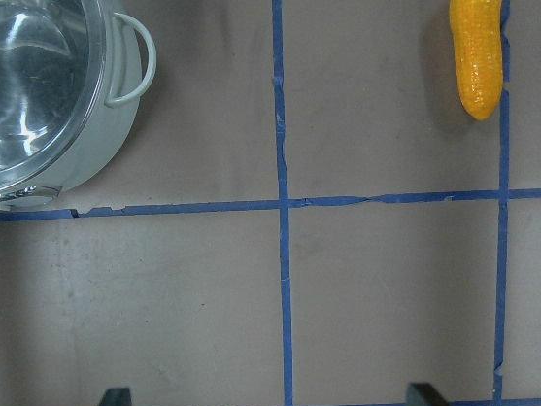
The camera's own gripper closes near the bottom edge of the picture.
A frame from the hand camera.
jaw tips to the lid located at (4,112) forward along the gripper's axis: 0.261 m
the lid located at (4,112) left or right of hand: Left
gripper line to the corn located at (475,18), vertical (wrist cam): Up: 0.238 m
the corn located at (475,18) left-right offset from the fingertips: Right: 0.220 m
tool tip to the corn located at (475,18) along axis: 0.290 m
